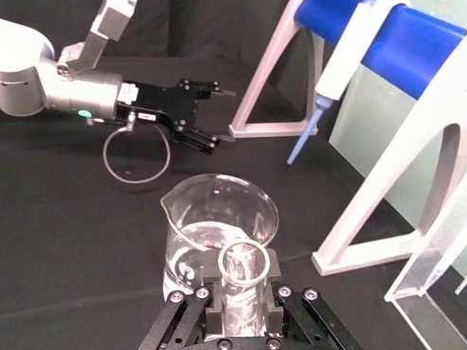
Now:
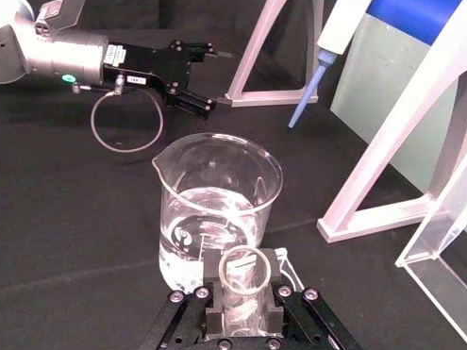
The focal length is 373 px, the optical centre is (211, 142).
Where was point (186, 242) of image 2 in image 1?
[189, 277]
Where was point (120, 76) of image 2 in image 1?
[132, 113]
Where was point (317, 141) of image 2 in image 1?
[315, 174]
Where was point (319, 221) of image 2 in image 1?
[313, 254]
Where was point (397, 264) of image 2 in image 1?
[386, 299]
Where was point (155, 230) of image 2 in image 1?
[160, 258]
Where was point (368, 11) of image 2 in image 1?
[362, 62]
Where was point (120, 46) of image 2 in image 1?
[133, 85]
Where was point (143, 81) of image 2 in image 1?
[153, 118]
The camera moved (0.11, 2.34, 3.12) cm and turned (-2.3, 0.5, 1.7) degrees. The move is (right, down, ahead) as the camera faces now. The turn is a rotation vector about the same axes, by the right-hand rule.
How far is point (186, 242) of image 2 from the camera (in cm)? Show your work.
Match in image 1: (189, 277)
Lens distortion: small
Corrected for the turn = (189, 277) rotated by (2.3, -0.5, -1.7) degrees = (190, 261)
Parallax in y = 261 − 242 = 19 px
Pixels from centre = 261 − 142 = 119 px
Depth = (focal length × move down − pixels from centre × move ahead) ÷ parallax = (373 × 2.34 − 119 × 3.12) ÷ 19 = (872.82 − 371.28) ÷ 19 = 501.54 ÷ 19 = 26.4 cm
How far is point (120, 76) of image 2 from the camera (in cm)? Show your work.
Match in image 1: (132, 113)
Lens distortion: small
Corrected for the turn = (132, 113) rotated by (2.3, -0.5, -1.7) degrees = (127, 100)
Parallax in y = 100 − 76 = 24 px
Pixels from centre = 100 − 142 = -42 px
Depth = (focal length × move down − pixels from centre × move ahead) ÷ parallax = (373 × 2.34 − (-42) × 3.12) ÷ 24 = (872.82 − (-131.04)) ÷ 24 = 1003.86 ÷ 24 = 41.8 cm
